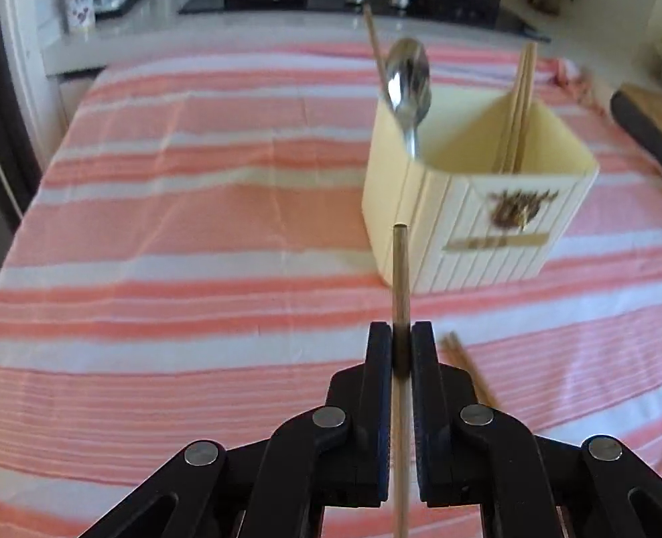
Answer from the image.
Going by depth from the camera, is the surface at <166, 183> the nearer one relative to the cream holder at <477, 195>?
No.
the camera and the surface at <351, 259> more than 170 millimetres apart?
Yes.
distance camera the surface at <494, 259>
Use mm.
315 millimetres.
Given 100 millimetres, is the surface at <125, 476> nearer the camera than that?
No.
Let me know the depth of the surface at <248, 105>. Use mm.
503 millimetres.
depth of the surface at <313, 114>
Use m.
0.496 metres.
